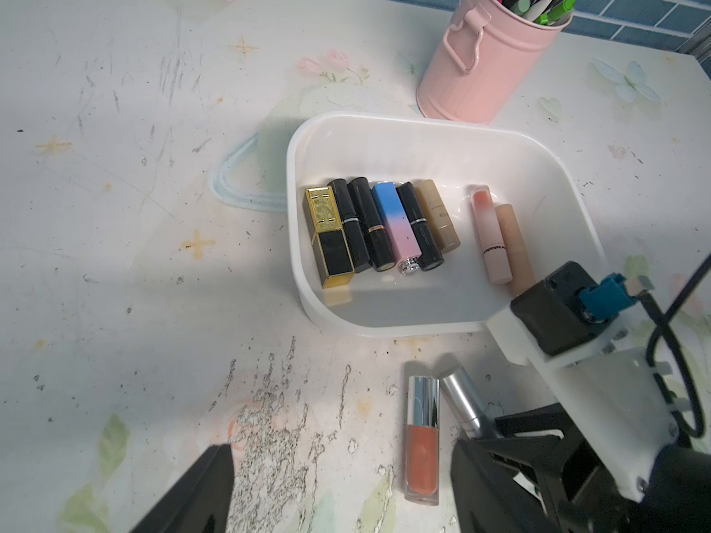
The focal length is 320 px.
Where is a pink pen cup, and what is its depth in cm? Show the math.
Location: (489, 49)
Opposite edges: (443, 35), (521, 79)
Size in pixels = √((521 − 443)² + (79 − 35)²) = 90 px
Real size ≈ 8.3 cm
Depth = focal length × real size / size in pixels = 320 × 8.3 / 90 = 29.5 cm
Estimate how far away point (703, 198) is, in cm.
42.8
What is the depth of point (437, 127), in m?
0.272
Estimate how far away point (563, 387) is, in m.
0.144
